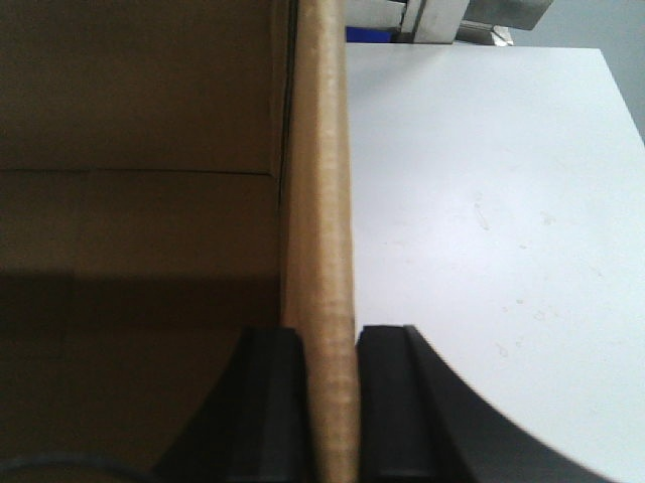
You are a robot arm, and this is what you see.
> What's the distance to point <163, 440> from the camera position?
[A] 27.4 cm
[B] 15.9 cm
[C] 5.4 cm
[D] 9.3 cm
A
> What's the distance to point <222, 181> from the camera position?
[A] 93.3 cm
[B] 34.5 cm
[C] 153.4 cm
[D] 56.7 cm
B
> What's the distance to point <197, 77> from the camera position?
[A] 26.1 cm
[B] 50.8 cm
A
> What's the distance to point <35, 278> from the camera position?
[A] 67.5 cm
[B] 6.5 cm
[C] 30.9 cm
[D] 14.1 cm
C
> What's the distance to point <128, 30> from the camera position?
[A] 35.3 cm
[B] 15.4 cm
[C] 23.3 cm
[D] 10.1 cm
C
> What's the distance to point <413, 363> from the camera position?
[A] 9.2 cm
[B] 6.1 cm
A
